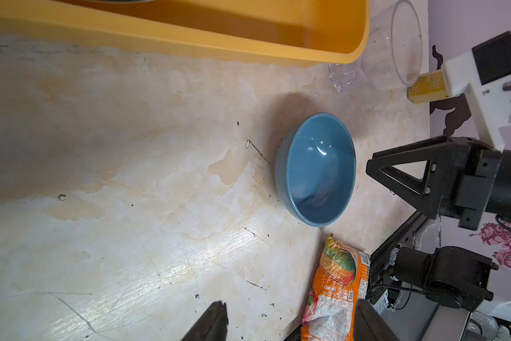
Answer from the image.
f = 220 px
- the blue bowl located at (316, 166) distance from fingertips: 21 cm
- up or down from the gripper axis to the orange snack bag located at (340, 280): down
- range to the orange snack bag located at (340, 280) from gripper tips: 23 cm
